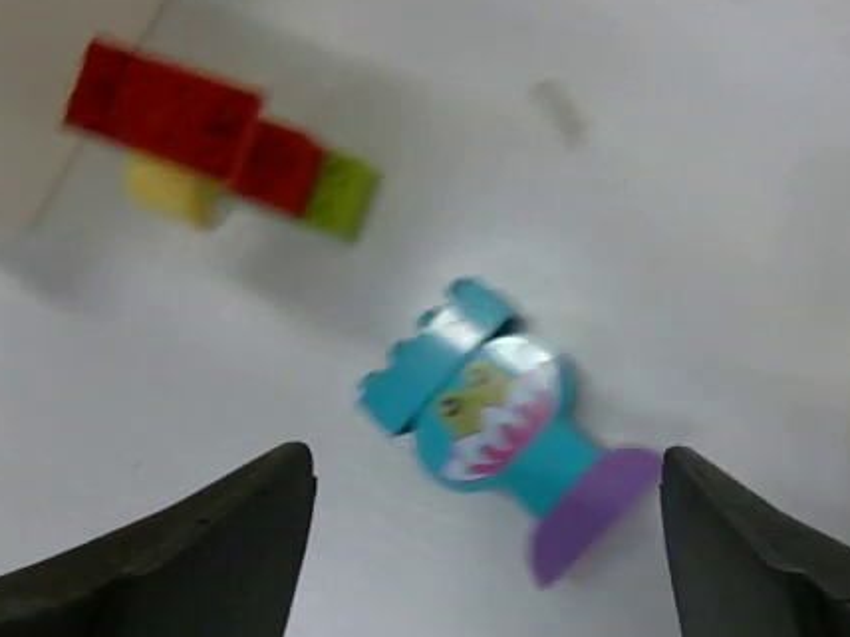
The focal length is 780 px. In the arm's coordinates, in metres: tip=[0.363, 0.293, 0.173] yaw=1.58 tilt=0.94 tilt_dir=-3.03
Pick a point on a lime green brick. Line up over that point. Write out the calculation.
Lime green brick: at (340, 201)
Spot straight below the gripper: (550, 440)
Gap right in the image ≈ -0.082 m
Gap up in the image ≈ 0.091 m
Image right, in the arm's axes = (cos(yaw), sin(yaw)) = (cos(1.58), sin(1.58)) = (-0.009, 1.000)
Image up, in the arm's axes = (-sin(yaw), cos(yaw)) = (-1.000, -0.009)
Move = gap right × image right + gap up × image up = -0.082 × (-0.009, 1.000) + 0.091 × (-1.000, -0.009) = (-0.090, -0.083) m
Goal = tip + move = (0.363, 0.293) + (-0.090, -0.083) = (0.273, 0.210) m
Distance to move = √((-0.090)² + (-0.083)²) = 0.122 m
Lined up to begin with (within 0.02 m)? 0.122 ≥ 0.02, so no
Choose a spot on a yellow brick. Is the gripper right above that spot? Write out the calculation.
Yellow brick: at (167, 189)
Spot straight below the gripper: (550, 440)
Gap right in the image ≈ -0.154 m
Gap up in the image ≈ 0.098 m
Image right, in the arm's axes = (cos(yaw), sin(yaw)) = (cos(1.58), sin(1.58)) = (-0.009, 1.000)
Image up, in the arm's axes = (-sin(yaw), cos(yaw)) = (-1.000, -0.009)
Move = gap right × image right + gap up × image up = -0.154 × (-0.009, 1.000) + 0.098 × (-1.000, -0.009) = (-0.097, -0.155) m
Goal = tip + move = (0.363, 0.293) + (-0.097, -0.155) = (0.266, 0.138) m
Distance to move = √((-0.097)² + (-0.155)²) = 0.183 m
Lined up (within 0.02 m)? 0.183 ≥ 0.02, so no
